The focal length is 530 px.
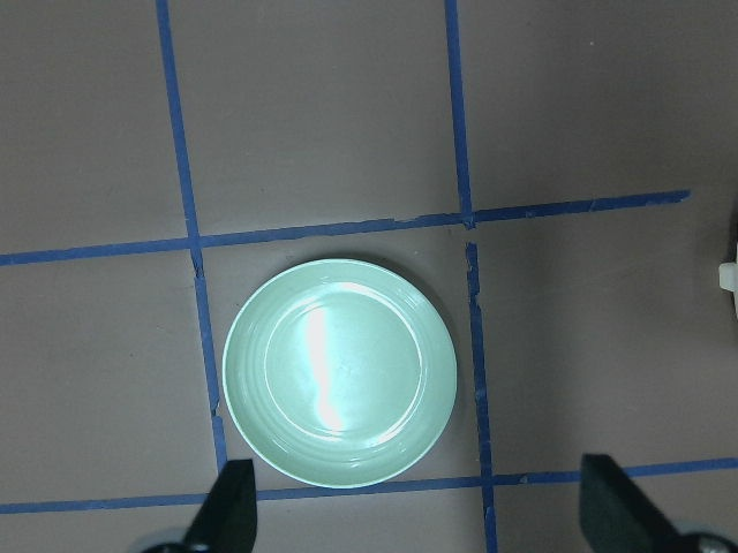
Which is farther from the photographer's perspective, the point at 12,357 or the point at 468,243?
the point at 12,357

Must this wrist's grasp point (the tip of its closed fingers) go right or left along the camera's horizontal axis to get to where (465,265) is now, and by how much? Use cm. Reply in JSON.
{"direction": "right", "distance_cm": 6.8}

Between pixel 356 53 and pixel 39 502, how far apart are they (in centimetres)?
52.0

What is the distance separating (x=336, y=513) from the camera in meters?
0.504

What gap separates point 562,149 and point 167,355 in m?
0.397

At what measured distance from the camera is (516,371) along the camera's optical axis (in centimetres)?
47.9

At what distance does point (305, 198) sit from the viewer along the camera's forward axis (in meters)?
0.469

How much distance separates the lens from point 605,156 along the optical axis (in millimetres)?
453

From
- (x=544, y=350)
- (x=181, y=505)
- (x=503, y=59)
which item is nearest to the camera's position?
(x=503, y=59)

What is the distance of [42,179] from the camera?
0.478 m

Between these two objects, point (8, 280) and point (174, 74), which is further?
point (8, 280)

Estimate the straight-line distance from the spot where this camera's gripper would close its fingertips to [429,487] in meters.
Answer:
0.366

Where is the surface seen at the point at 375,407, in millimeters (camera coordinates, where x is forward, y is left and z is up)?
(486, -1, -120)

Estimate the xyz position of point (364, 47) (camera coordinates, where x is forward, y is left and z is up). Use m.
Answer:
(0.451, 0.008, 0.193)

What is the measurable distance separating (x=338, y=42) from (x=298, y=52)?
0.116 ft

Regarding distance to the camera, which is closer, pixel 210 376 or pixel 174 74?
pixel 174 74

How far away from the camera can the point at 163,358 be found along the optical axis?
49.3cm

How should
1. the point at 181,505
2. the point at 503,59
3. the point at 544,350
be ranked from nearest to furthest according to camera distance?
the point at 503,59, the point at 544,350, the point at 181,505

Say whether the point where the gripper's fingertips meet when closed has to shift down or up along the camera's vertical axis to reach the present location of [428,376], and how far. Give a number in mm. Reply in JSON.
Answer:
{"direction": "down", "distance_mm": 32}

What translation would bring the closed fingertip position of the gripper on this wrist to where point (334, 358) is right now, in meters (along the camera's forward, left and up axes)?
(0.322, 0.047, -0.017)

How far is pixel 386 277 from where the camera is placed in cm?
46.6

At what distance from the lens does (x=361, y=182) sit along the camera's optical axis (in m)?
0.465

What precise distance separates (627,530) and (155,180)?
457mm

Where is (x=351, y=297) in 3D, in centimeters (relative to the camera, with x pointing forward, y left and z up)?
(47.5, 2.0, -2.0)

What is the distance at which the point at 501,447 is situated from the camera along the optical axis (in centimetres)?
48.8

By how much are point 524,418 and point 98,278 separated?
408 mm

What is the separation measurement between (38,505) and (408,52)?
1.805 feet
